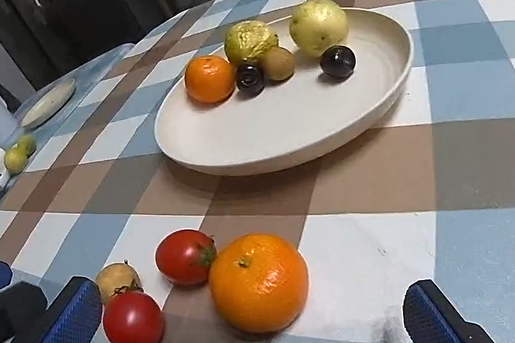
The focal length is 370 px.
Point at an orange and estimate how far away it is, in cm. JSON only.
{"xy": [259, 274], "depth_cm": 13.9}
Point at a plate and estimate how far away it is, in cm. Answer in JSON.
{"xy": [51, 102], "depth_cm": 91.7}
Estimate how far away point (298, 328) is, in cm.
15.0
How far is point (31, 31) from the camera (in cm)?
238.1
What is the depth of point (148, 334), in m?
0.157
